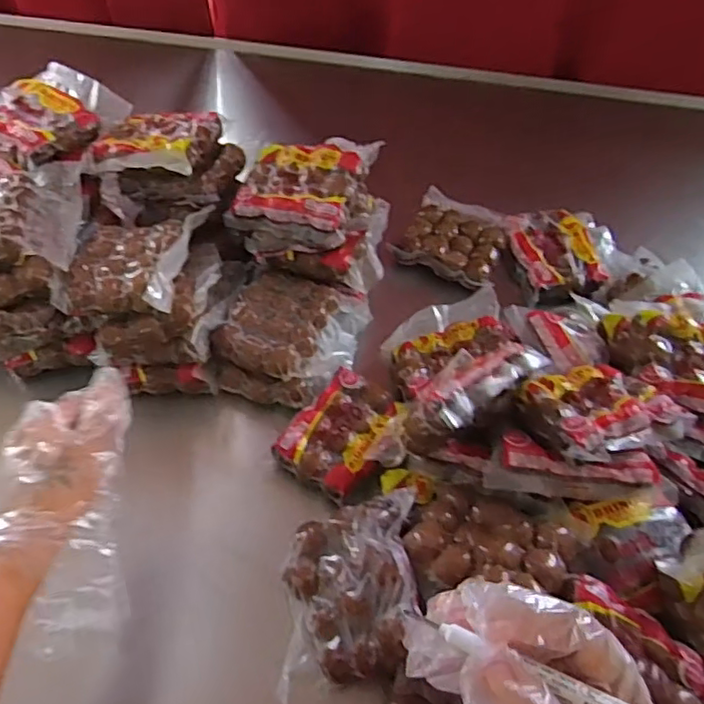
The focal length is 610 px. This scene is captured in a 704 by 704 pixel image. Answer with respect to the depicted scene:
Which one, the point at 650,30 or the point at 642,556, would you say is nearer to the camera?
the point at 642,556

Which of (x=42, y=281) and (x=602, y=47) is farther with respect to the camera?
(x=602, y=47)

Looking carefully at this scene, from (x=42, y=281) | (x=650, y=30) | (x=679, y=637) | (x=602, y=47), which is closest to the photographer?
(x=679, y=637)

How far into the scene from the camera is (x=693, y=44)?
116.3 centimetres

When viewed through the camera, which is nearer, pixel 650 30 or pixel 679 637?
pixel 679 637

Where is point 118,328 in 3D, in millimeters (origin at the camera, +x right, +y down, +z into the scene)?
(-219, -22, 569)

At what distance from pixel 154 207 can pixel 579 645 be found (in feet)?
2.055

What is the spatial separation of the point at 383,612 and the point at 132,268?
376mm

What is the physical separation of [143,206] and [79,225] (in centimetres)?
9.6

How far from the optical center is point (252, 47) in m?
1.119

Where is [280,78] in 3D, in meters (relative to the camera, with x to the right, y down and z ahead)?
(-0.136, -0.518, 1.155)

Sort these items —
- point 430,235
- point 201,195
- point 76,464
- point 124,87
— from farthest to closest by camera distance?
point 124,87
point 430,235
point 201,195
point 76,464

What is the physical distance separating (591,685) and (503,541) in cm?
21.0

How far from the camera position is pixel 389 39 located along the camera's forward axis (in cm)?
105.6

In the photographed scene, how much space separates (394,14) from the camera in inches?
40.44

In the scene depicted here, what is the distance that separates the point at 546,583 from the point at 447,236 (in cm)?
44.1

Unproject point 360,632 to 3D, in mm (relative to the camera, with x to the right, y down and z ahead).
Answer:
(6, 212, 466)

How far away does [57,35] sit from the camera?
46.35 inches

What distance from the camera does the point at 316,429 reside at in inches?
23.24

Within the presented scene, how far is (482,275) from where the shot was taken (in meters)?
0.740

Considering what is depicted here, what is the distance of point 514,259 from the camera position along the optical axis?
2.530 feet

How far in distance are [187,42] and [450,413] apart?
0.983m

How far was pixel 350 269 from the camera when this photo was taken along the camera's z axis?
0.663m
